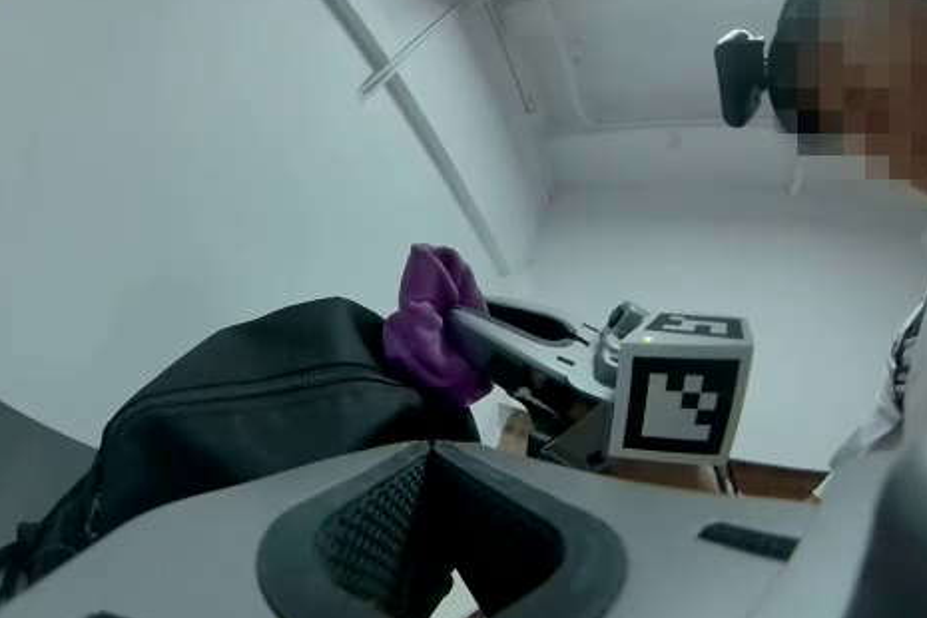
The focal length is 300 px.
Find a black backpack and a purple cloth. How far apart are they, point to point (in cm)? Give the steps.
Black backpack: at (296, 387), depth ≈ 15.4 cm
Purple cloth: at (437, 284), depth ≈ 22.1 cm
Offset across the image ≈ 10.0 cm
Depth offset = 22.1 − 15.4 = 6.7 cm
Distance = √(offset across the image² + depth offset²) = √(10.0² + 6.7²) = 12.0 cm
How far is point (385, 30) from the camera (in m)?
0.86
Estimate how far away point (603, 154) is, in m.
1.76
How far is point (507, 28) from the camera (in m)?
1.41
